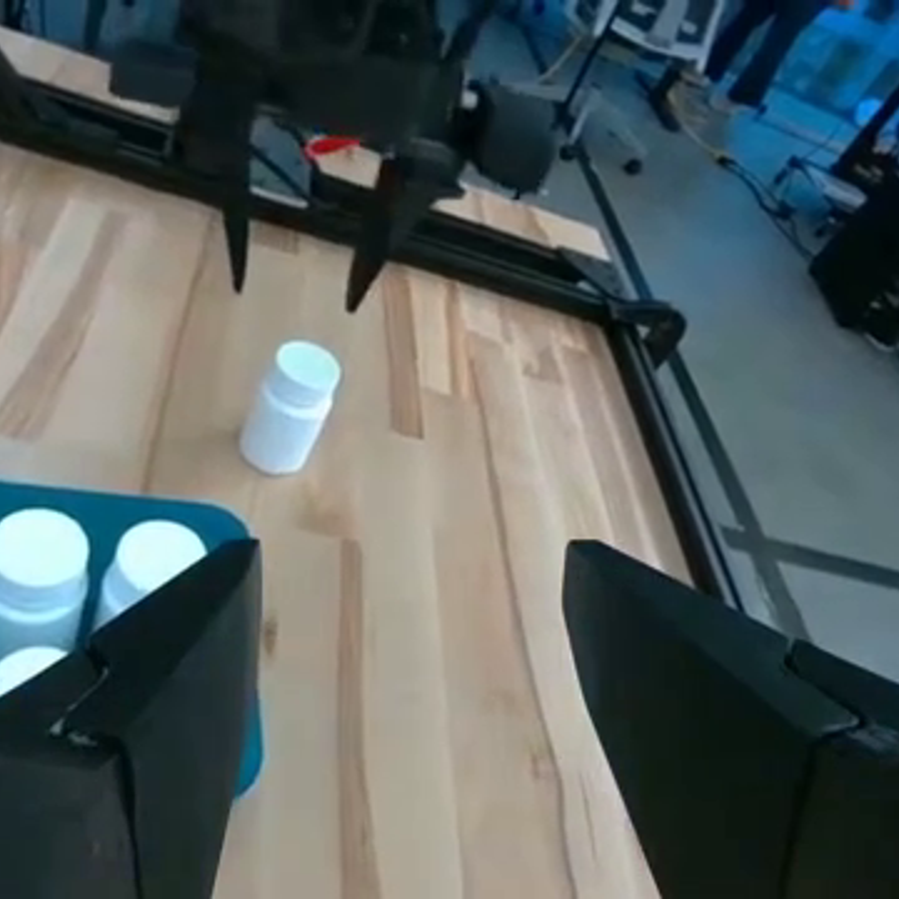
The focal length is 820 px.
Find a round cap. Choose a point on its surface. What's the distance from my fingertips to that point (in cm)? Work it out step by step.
Where the fingertips would meet: pixel (433, 583), depth ≈ 10.9 cm
Round cap: pixel (305, 373), depth ≈ 42.8 cm
Ahead = object depth - fingertip depth = 42.8 - 10.9 = 31.9 cm
Right of the fingertips ≈ -3.6 cm
Down from the fingertips ≈ -5.6 cm
Straight-line distance = √(ahead² + right² + down²) = √(31.9² + (-3.6)² + (-5.6)²) = 32.6 cm
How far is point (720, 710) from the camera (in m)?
0.07
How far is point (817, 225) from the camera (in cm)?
379.7
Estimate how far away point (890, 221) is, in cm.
312.9
